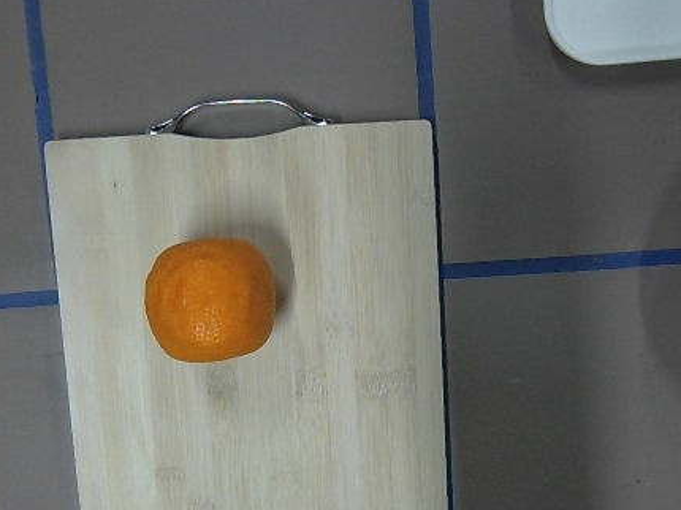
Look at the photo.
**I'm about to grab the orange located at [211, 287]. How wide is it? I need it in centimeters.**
7.0 centimeters

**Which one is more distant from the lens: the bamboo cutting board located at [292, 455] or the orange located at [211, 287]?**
the bamboo cutting board

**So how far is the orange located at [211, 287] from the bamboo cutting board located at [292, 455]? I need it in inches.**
5.3 inches

